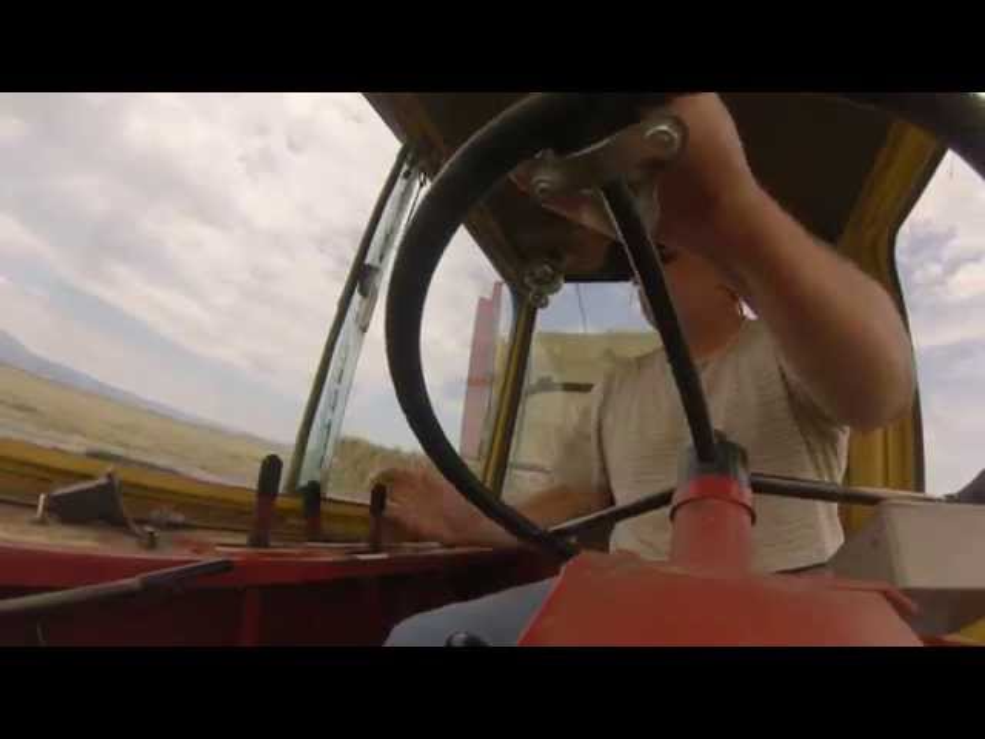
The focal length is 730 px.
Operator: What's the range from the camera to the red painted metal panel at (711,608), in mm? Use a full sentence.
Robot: Relative to the camera, the red painted metal panel at (711,608) sits at a depth of 488 mm.
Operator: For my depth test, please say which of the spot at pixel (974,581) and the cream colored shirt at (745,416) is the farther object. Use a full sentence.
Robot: Of the spot at pixel (974,581) and the cream colored shirt at (745,416), the more distant from the viewpoint is the cream colored shirt at (745,416).
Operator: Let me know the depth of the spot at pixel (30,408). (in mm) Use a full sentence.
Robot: Measured from the camera, the spot at pixel (30,408) is 1024 mm away.
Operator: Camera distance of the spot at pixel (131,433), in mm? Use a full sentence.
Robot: In camera coordinates, the spot at pixel (131,433) has a depth of 1141 mm.
